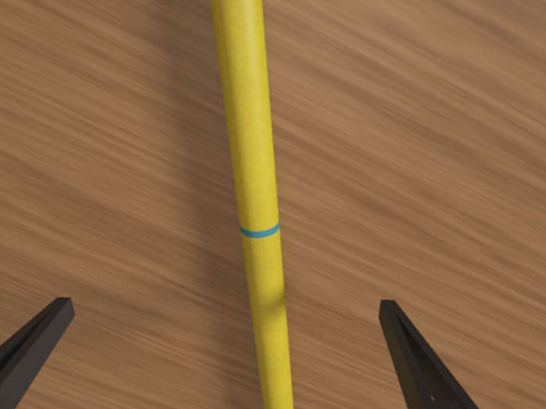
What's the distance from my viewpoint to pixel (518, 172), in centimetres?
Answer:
8.2 cm
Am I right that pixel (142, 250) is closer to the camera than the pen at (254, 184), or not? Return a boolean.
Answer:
false
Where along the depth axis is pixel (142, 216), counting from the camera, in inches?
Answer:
3.9 in
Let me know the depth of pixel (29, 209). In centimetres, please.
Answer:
10.2 cm
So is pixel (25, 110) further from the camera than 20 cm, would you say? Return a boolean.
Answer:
false
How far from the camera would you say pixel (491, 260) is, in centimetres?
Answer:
9.3 cm
